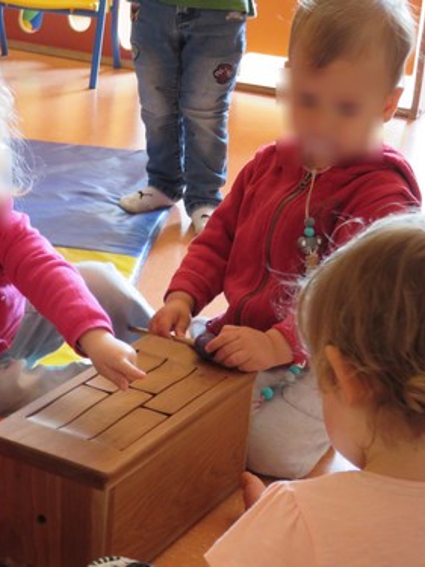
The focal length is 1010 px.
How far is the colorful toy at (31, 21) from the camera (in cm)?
456.2
